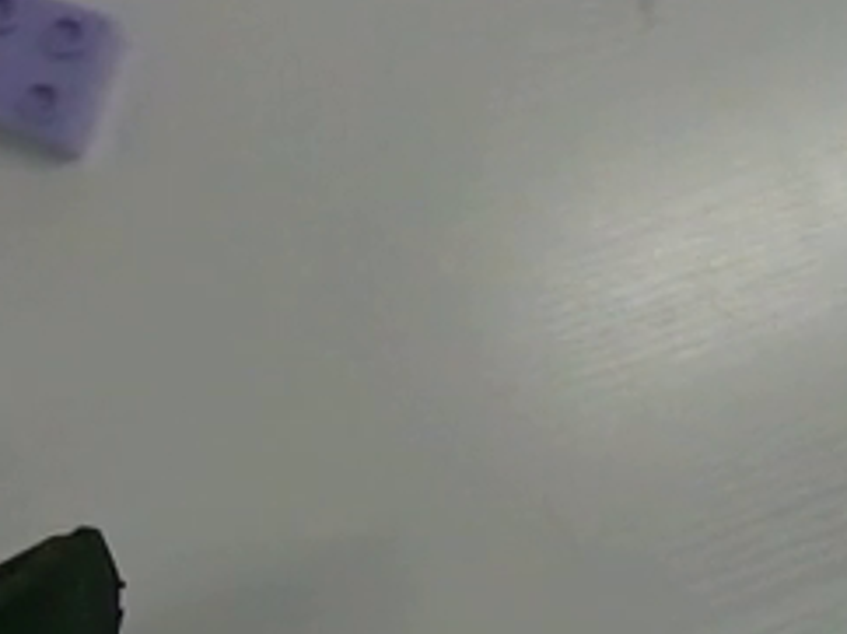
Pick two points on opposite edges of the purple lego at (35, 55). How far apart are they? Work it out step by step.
Physical span ≈ 3.2 cm
Endpoints: (7, 132), (55, 1)
Span in the image = √((55 - 7)² + (132 - 1)²) = 140 px
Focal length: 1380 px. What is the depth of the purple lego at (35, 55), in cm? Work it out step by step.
Distance from the camera = focal length · physical span / span in the image = 1380 · 3.2 / 140 = 31.5 cm
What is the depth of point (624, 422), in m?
0.351
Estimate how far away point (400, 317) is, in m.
0.342
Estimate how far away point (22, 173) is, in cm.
32.7
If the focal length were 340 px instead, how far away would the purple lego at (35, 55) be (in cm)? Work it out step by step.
Distance from the camera = focal length · physical span / span in the image = 340 · 3.2 / 140 = 7.8 cm
